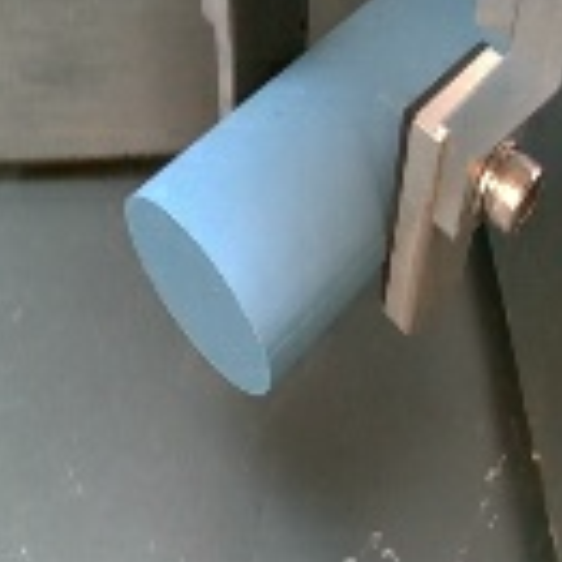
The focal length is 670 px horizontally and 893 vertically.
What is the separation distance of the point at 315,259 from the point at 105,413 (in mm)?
88

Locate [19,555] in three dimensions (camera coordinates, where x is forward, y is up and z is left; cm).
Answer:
(16.6, -5.2, 6.6)

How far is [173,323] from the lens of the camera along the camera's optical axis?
7.94 inches

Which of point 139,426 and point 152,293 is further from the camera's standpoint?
point 152,293

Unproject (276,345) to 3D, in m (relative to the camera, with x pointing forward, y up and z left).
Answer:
(0.121, -0.009, 0.001)

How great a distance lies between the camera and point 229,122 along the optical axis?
0.451ft

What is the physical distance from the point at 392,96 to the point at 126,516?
0.102 m

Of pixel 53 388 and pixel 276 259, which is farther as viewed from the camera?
pixel 53 388

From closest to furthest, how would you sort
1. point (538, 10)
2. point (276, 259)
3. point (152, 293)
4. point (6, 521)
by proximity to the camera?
1. point (538, 10)
2. point (276, 259)
3. point (6, 521)
4. point (152, 293)

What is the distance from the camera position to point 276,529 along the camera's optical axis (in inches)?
6.64

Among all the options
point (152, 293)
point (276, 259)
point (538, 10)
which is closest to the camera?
point (538, 10)

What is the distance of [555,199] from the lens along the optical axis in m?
0.191

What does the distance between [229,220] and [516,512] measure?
0.100 metres

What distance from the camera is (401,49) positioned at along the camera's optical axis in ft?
0.480

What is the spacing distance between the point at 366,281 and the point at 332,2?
0.357ft

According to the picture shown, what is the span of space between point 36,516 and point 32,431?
0.066 feet

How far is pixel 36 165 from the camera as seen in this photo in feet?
0.769

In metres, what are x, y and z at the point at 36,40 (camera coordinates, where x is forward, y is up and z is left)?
(0.222, 0.058, 0.079)

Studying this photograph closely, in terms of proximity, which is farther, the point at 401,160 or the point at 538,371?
the point at 538,371

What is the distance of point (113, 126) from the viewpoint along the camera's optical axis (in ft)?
0.740

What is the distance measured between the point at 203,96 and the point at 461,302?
0.097 metres

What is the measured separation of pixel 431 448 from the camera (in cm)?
18.0

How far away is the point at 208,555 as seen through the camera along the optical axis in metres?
0.165
